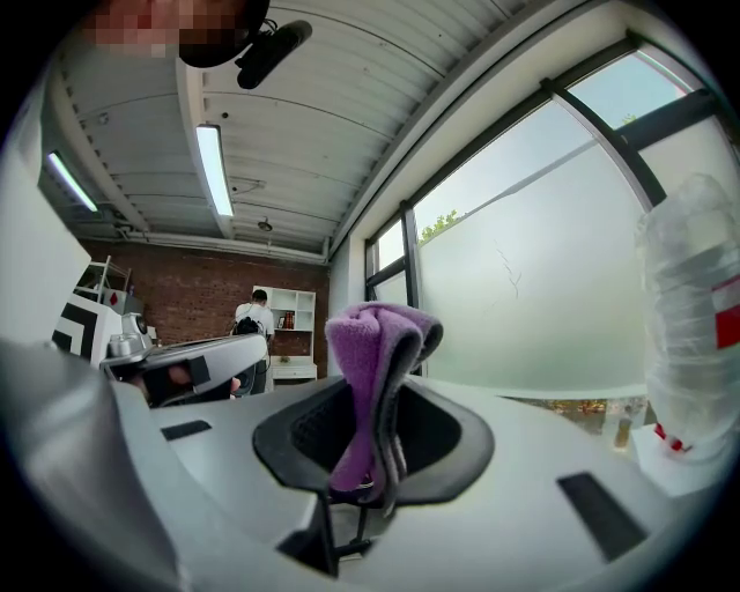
- Tell me the distance from the camera to the spot at (222, 269).
- approx. 2.33 meters
- Report the depth value at the spot at (274, 382).
- approx. 2.32 meters
- Out of the spot at (505, 174) and the spot at (280, 323), which one is the farther away?
- the spot at (280, 323)
